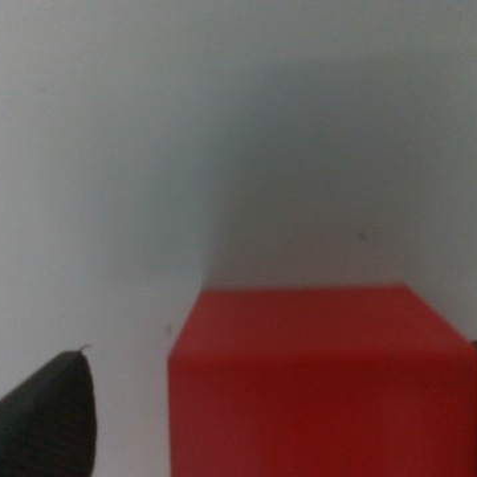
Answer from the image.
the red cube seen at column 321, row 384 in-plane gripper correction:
right by 6 millimeters, then up by 10 millimeters
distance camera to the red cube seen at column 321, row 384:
102 millimeters
